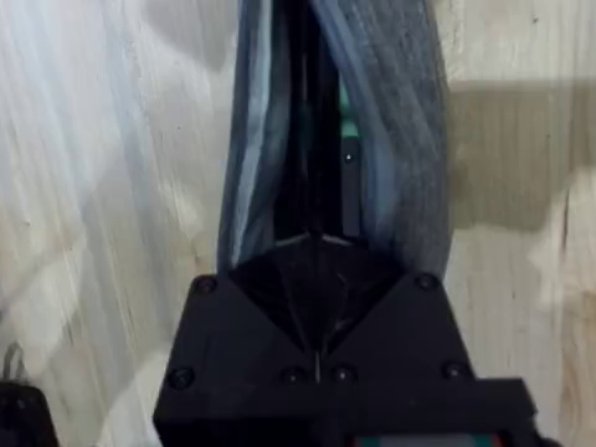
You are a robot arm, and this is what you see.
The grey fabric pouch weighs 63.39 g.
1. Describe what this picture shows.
A black gripper is positioned at an open grey fabric pouch with a dark inside, lying on a pale wooden surface.
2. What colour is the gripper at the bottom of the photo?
The gripper is black.
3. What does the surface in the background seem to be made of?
Light-coloured wood
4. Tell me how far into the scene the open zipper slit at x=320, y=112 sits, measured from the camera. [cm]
About 19.7 centimeters.
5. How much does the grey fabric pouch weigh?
The grey fabric pouch weighs 63.39 g.
